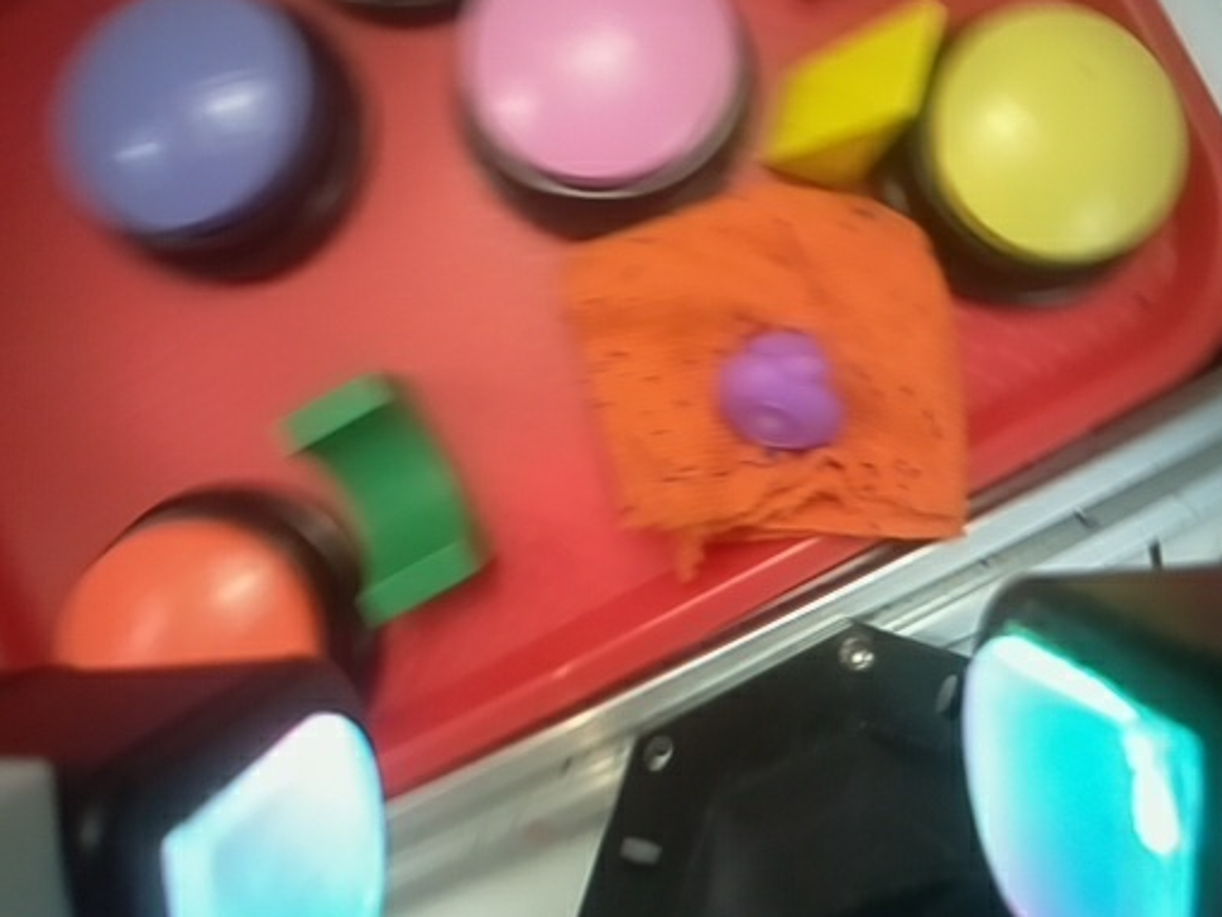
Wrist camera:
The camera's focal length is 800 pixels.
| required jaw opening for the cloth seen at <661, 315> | 9.8 cm |
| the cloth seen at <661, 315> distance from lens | 21.4 cm |
